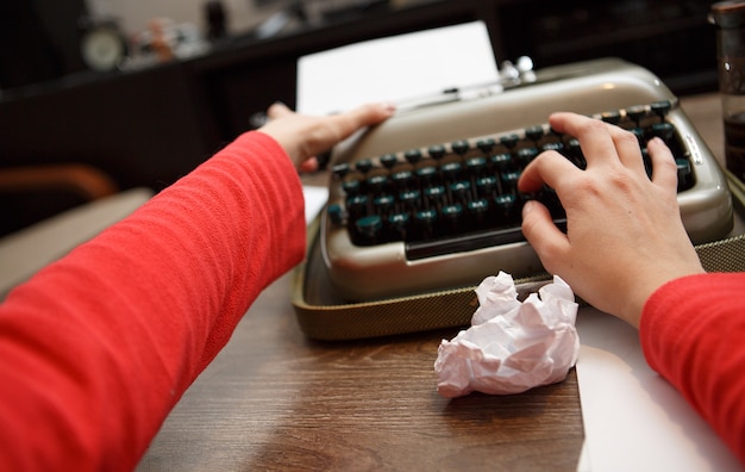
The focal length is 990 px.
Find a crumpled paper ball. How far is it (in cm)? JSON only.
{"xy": [511, 341], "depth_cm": 63.7}
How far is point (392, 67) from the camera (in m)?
0.98
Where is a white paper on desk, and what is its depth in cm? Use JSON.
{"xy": [396, 69], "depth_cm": 97.4}
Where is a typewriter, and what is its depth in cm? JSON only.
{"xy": [473, 173], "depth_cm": 79.5}
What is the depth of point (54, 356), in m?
0.56
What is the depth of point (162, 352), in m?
0.60
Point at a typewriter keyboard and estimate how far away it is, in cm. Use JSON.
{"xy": [470, 187], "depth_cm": 78.7}
